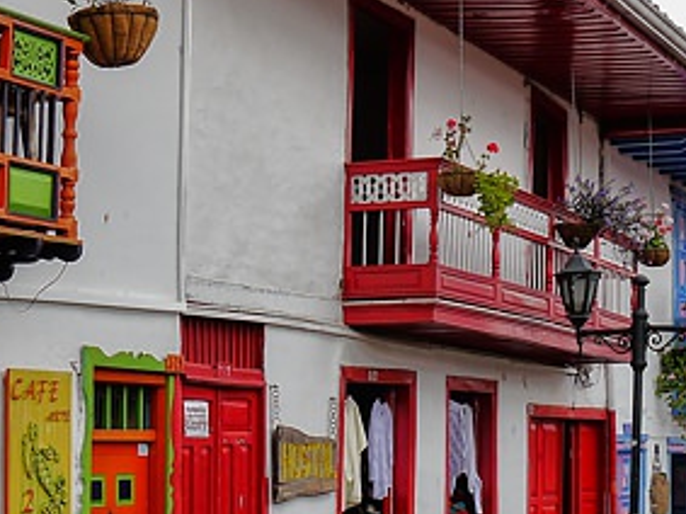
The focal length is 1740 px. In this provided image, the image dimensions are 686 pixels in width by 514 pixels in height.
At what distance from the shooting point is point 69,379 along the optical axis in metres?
10.2

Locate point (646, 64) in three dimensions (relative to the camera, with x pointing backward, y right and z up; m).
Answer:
(-17.00, 2.93, 1.85)

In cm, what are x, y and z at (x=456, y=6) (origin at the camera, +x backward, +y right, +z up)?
(-1500, 97, 212)

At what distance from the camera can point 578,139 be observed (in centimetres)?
1857

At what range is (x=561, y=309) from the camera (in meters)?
15.9

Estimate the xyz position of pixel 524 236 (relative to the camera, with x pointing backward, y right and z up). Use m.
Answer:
(-14.79, 1.54, 0.17)

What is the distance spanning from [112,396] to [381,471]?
147 inches

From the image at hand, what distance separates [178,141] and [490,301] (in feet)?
11.9

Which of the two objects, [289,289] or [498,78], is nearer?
[289,289]

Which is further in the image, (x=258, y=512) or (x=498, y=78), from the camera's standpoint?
(x=498, y=78)

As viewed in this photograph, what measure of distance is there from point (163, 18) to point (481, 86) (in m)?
5.50

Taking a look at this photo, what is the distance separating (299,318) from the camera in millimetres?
12794

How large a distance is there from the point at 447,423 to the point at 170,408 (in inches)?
177

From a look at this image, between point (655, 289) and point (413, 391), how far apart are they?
7.84m

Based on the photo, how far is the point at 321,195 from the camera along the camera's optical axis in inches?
523

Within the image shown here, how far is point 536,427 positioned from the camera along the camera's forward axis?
17209 millimetres

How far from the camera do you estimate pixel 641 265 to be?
732 inches

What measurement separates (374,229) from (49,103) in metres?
5.06

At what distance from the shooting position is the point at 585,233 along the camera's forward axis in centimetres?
1558

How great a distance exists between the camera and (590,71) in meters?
17.3
